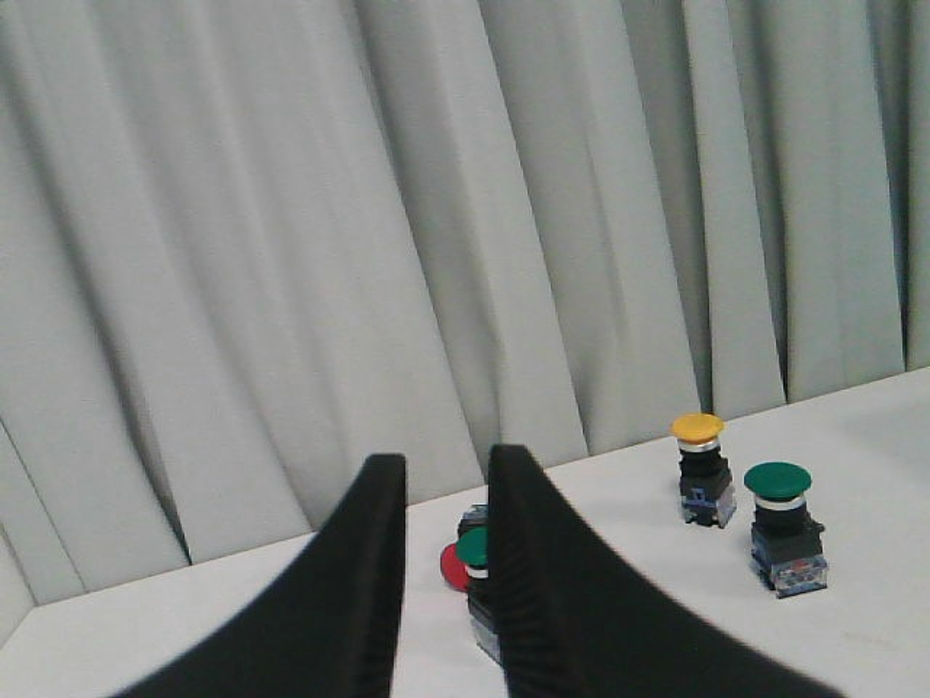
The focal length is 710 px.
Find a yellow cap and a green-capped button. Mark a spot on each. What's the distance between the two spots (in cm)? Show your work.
Yellow cap: pixel (695, 428), depth ≈ 53.0 cm
Green-capped button: pixel (773, 480), depth ≈ 44.1 cm
Difference in the image plane ≈ 2.7 cm
Depth difference = 53.0 − 44.1 = 8.9 cm
Distance = √(difference in the image plane² + depth difference²) = √(2.7² + 8.9²) = 9.3 cm
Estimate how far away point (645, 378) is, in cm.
68.1
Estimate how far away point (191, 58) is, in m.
0.570
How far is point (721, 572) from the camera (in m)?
0.487
